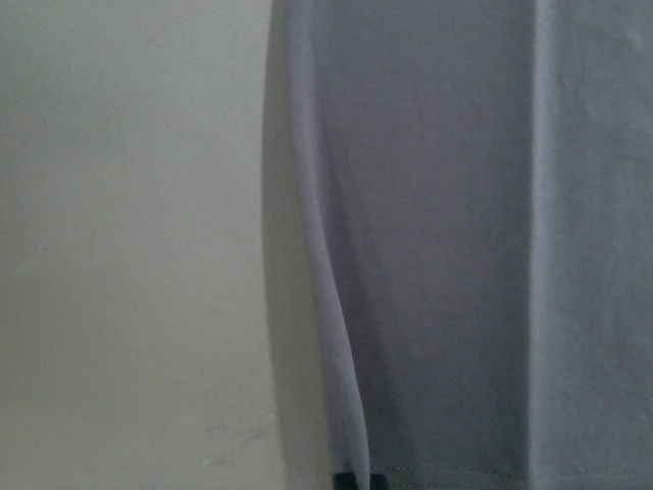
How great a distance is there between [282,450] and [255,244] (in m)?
0.073

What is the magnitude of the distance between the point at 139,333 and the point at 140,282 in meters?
0.017

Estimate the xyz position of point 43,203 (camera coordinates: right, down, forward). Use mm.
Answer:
(-97, -15, 161)

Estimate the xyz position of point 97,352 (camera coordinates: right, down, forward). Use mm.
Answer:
(-77, 35, 160)

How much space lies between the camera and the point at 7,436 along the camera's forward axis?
0.502 feet

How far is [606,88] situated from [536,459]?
154 mm

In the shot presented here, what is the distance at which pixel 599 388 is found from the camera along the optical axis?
185mm

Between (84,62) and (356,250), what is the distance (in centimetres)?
11.8

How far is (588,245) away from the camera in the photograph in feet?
0.626

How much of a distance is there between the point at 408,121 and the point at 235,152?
68mm

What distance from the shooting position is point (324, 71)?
0.597ft

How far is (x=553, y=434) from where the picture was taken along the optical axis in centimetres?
18.0

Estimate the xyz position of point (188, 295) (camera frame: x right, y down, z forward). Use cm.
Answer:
(-4.8, 1.7, 16.6)

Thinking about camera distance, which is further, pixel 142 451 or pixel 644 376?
pixel 644 376

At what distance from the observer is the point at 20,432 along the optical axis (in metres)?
0.154

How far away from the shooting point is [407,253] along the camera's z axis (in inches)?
7.10

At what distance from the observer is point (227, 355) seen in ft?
0.545

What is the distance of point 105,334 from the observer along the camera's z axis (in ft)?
0.527

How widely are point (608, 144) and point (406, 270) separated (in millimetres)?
103

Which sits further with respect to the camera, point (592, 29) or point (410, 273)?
point (592, 29)

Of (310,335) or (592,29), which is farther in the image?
(592,29)
